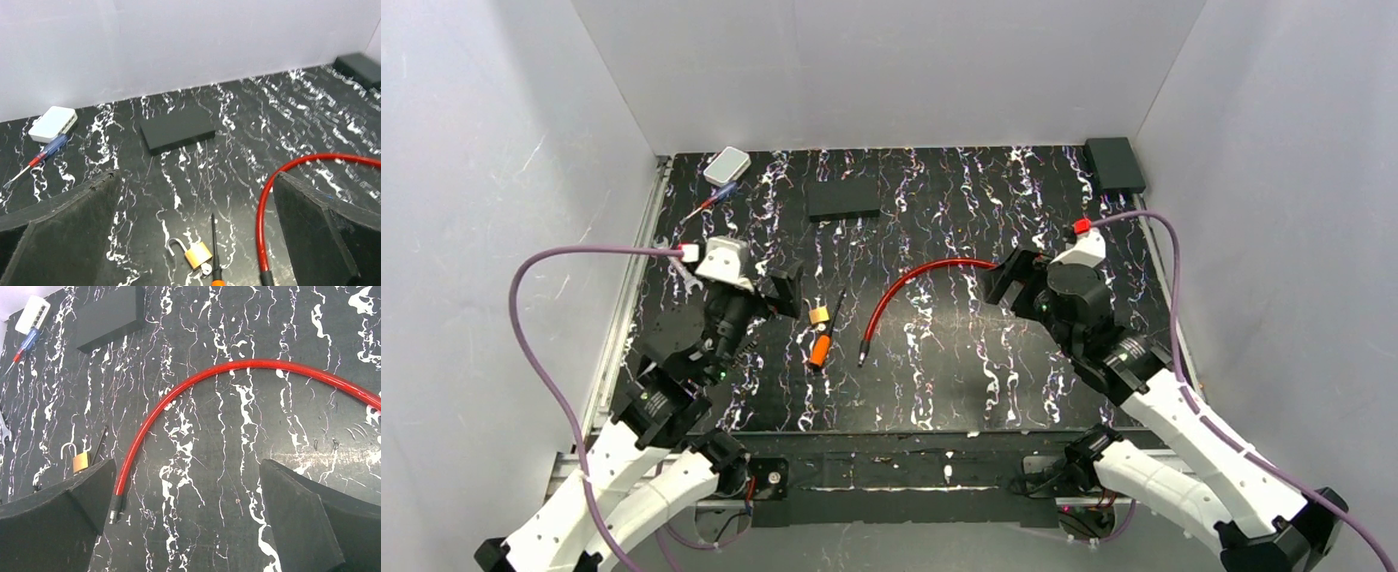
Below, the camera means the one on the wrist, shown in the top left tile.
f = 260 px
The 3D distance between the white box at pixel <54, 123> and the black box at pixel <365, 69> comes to 0.91 m.
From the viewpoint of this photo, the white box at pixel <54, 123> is 0.63 m away.
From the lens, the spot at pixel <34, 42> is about 0.57 m away.
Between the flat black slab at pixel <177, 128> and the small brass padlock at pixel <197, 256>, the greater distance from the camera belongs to the flat black slab.
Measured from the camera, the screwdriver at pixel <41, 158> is 0.58 m away.
